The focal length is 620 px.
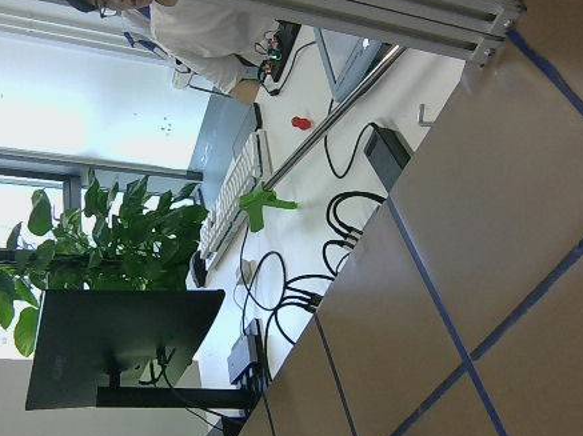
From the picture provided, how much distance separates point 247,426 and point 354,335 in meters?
0.426

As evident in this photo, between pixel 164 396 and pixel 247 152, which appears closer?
pixel 164 396

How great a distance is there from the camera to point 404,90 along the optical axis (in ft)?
2.925

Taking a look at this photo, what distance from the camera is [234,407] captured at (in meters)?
1.245

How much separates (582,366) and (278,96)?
0.933 meters

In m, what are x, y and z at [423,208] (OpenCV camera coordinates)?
(0.148, -0.010, 0.710)

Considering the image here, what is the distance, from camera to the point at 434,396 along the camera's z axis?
2.181 feet

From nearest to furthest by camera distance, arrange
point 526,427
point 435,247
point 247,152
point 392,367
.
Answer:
point 526,427
point 435,247
point 392,367
point 247,152

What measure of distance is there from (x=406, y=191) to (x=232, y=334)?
31.62 inches

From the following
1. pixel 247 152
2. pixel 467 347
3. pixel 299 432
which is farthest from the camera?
pixel 247 152

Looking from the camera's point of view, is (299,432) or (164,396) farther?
(164,396)

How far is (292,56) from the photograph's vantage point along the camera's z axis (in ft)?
4.134

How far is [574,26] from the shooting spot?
1.788 ft

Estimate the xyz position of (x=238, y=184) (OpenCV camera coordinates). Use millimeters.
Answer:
(-123, -77, 1431)

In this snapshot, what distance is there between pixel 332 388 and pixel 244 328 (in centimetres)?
51.8

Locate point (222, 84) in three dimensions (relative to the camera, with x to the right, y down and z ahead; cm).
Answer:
(-19.7, -37.7, 175.9)

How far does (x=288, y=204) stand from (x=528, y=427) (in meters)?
0.704

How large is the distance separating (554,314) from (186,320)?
2.455ft

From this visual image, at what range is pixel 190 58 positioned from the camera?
5.507 ft

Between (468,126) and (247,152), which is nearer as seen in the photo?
(468,126)

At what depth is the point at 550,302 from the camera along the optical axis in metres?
0.540

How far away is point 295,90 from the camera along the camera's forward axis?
1.231 metres

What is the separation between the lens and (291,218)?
120.0 centimetres
